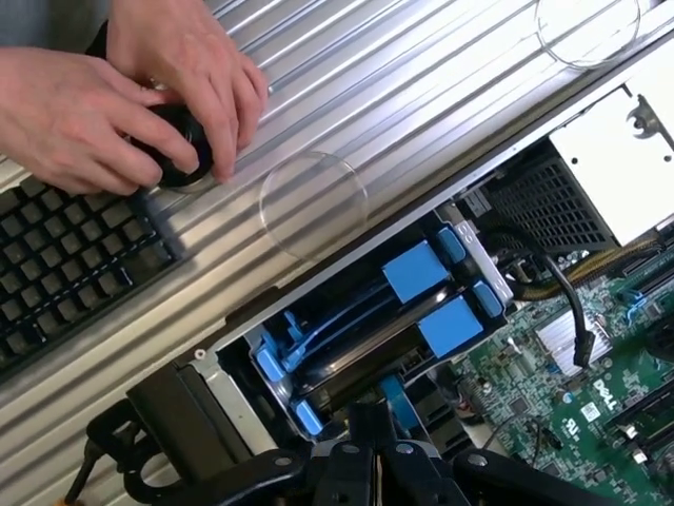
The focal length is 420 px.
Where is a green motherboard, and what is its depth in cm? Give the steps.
Pixel: (522, 382)
Edges: (463, 386), (667, 386)
Size in pixels = 667 − 463 = 204 px
Real size ≈ 16.9 cm
Distance = focal length × real size ÷ size in pixels = 420 × 16.9 ÷ 204 = 34.8 cm
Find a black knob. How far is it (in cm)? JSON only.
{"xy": [174, 113], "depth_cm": 31.1}
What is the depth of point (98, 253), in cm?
32.8
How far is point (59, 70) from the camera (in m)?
0.252
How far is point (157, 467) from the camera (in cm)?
35.9
